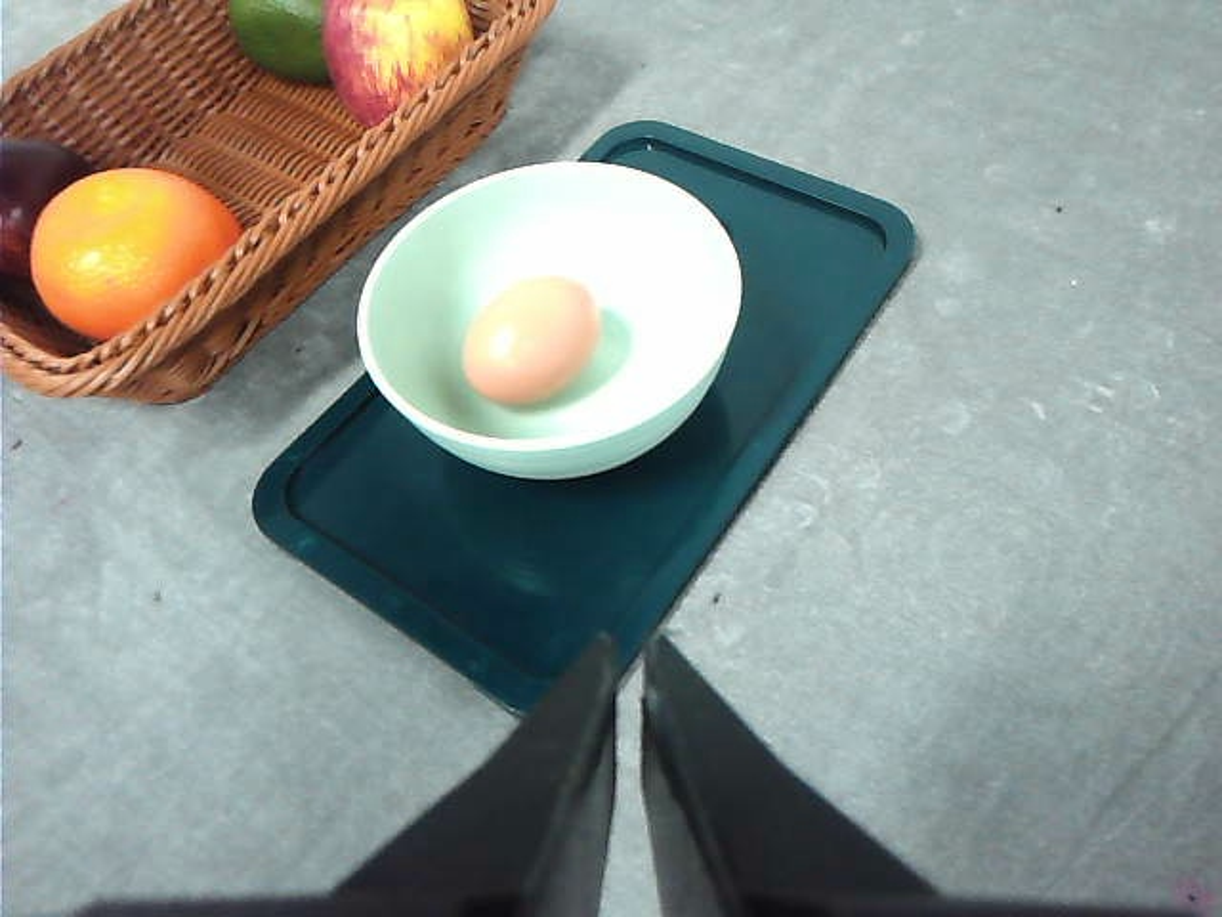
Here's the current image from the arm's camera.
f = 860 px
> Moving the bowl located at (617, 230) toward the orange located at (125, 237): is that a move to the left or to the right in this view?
left
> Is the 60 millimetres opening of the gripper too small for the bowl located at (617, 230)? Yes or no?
Yes
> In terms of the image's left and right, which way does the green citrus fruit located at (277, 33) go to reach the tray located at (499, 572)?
right
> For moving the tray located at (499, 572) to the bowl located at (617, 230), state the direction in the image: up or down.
up
